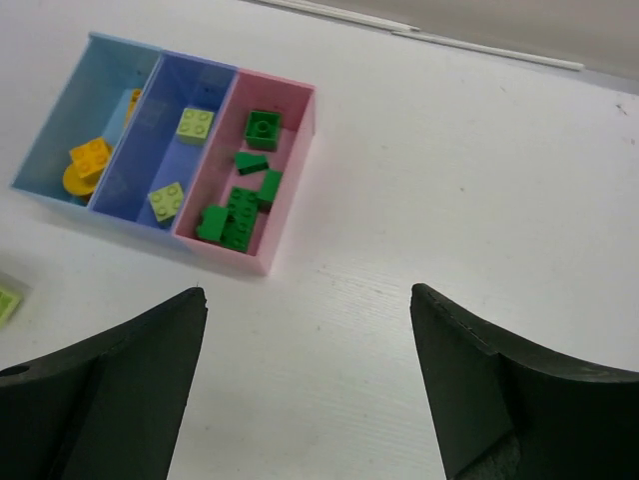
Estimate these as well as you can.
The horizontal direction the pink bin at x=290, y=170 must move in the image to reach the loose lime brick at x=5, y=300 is left.
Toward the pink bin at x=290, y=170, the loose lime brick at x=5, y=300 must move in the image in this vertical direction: up.
